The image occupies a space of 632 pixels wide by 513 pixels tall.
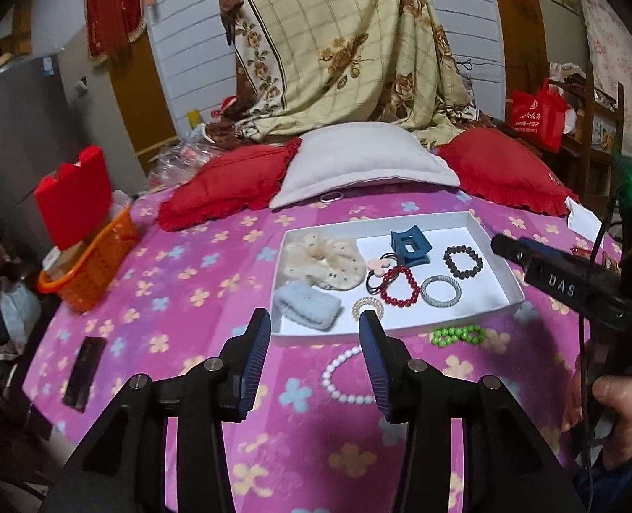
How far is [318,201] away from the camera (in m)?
0.570

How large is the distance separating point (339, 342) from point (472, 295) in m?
0.198

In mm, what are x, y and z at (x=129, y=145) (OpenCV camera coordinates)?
(-1099, -656, 1135)

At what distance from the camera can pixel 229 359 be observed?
81mm

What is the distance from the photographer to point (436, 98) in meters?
0.884

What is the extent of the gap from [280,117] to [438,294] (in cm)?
88.3

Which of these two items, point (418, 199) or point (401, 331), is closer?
point (401, 331)

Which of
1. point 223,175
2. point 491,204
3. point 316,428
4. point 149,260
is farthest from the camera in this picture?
point 223,175

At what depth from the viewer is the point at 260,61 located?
0.835 m

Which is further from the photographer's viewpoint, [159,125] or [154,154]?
[154,154]

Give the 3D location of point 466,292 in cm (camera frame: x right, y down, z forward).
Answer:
(21.4, 5.1, 32.0)

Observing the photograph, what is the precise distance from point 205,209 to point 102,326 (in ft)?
1.233

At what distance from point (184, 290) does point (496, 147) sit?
77.3cm

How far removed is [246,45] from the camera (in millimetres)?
756

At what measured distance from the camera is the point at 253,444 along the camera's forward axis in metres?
0.219

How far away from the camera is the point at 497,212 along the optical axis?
0.443 meters

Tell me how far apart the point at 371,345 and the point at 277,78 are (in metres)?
1.147

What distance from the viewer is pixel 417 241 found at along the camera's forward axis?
375mm

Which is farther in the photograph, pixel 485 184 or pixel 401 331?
pixel 485 184

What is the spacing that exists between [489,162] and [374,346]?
612mm

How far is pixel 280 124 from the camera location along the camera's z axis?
2.850 feet

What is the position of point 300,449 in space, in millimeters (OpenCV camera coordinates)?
(-15, 199, 212)

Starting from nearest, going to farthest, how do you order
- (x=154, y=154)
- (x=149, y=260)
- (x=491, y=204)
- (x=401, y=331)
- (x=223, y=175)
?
(x=401, y=331), (x=491, y=204), (x=149, y=260), (x=223, y=175), (x=154, y=154)
